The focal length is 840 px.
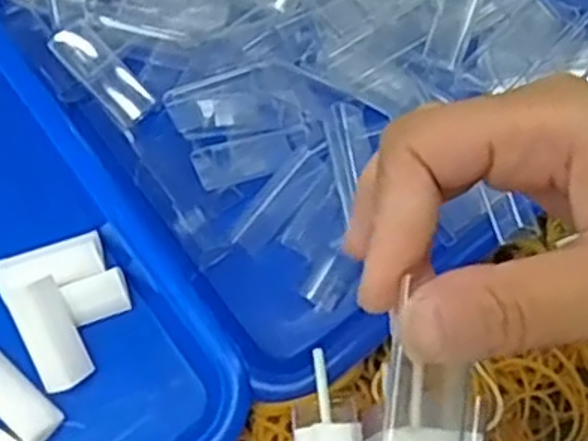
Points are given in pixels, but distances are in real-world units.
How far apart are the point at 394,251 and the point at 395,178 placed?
1.8cm

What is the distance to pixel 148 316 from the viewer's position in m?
0.37

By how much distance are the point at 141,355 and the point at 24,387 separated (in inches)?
1.90

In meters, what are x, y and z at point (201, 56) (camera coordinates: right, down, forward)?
(-0.045, -0.080, 0.403)

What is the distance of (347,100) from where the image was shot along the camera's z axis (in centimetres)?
37.9

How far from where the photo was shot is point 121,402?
14.20 inches

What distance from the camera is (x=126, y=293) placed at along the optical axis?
0.37 meters

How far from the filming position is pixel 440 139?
203 millimetres

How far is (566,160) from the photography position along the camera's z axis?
199mm

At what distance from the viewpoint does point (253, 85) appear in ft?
1.30

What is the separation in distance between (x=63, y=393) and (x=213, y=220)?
0.10 metres

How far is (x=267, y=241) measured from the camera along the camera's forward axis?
385 mm

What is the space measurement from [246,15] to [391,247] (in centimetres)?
23.0

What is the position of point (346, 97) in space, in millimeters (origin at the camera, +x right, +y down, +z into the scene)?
(24, -57, 380)

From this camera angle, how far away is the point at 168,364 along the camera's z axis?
364 mm

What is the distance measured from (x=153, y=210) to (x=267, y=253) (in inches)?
2.23

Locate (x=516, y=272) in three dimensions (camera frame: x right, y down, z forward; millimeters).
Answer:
(51, 12, 191)
